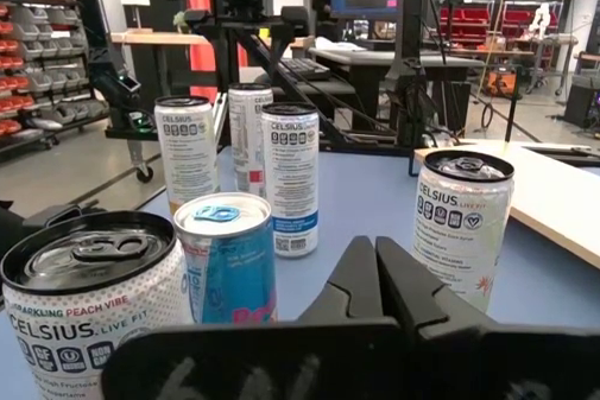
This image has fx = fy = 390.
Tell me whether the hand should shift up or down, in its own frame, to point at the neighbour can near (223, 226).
Down

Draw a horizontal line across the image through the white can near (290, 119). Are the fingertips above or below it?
Below

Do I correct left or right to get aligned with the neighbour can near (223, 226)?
Left

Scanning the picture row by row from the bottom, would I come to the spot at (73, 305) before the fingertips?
Yes

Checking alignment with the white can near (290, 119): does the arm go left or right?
Left

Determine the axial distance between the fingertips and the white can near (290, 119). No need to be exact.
About 262 mm

